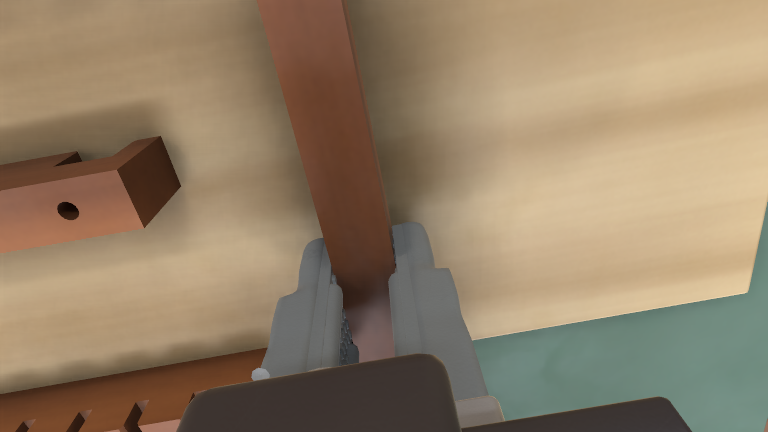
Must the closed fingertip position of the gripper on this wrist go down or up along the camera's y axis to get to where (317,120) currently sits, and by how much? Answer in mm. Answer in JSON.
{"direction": "up", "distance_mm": 40}

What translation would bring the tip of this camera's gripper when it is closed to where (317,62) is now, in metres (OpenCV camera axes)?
(-0.011, -0.052, -0.050)

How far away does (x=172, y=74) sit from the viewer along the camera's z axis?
0.141m

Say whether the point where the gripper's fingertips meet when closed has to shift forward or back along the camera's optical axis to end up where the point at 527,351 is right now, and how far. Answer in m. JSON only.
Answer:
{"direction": "forward", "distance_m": 0.053}

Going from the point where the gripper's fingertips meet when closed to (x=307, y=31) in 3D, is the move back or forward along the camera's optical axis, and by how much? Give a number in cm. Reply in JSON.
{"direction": "back", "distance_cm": 5.3}

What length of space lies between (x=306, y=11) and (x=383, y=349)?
10.0 cm

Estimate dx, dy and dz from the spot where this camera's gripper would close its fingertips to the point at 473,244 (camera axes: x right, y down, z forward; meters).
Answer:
(0.038, -0.006, 0.016)

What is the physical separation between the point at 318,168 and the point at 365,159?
12mm

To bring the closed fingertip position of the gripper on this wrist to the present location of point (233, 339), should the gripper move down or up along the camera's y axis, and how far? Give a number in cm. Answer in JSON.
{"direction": "down", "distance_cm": 3.4}

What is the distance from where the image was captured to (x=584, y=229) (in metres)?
0.172

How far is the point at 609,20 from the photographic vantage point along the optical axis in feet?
0.457

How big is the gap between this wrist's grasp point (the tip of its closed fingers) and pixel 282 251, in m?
0.036

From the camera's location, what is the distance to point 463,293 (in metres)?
0.183

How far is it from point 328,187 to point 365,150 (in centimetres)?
1.4

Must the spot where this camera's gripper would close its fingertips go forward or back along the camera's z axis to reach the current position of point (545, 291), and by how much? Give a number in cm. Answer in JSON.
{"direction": "forward", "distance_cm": 2.7}

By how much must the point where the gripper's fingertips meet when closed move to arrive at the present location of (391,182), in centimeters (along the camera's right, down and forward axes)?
(0.7, -2.8, 0.3)

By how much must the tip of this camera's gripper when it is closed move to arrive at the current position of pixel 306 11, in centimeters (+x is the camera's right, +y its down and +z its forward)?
(-1.3, -6.2, -5.5)

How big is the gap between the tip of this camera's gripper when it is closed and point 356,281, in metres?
0.022

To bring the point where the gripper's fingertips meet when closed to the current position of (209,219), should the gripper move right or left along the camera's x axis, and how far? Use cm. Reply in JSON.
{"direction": "left", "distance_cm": 5.7}

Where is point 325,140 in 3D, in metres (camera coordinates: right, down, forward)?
(-0.015, -0.019, 0.116)
